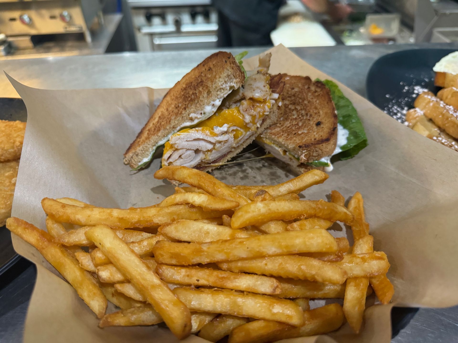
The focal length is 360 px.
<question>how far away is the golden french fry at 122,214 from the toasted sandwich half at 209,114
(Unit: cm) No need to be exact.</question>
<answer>Just about 10 cm.</answer>
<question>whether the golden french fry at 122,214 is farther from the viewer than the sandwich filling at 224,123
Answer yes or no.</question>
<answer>no</answer>
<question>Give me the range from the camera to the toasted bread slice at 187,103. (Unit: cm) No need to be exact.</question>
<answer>It's 25 cm away.</answer>
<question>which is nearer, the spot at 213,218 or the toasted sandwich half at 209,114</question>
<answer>The spot at 213,218 is closer to the camera.</answer>
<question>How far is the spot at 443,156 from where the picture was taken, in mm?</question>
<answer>That's 219 mm.</answer>
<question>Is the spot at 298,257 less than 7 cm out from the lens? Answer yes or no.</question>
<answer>no</answer>
